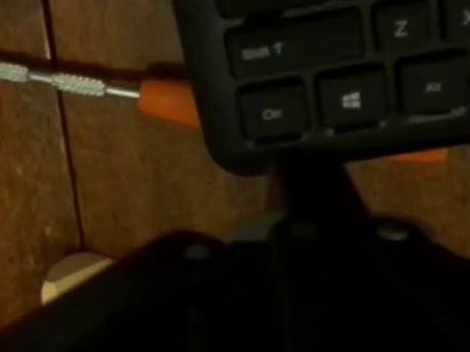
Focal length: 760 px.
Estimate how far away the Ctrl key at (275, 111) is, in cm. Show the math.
Real size ≈ 2.0 cm
Edge pixels: (241, 117), (306, 106)
Size in pixels = √((306 - 241)² + (117 - 106)²) = 66 px
Distance from the camera = focal length · real size / size in pixels = 760 · 2.0 / 66 = 23.0 cm
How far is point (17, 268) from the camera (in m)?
0.297
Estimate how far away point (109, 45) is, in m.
0.259
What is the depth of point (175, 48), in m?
0.257
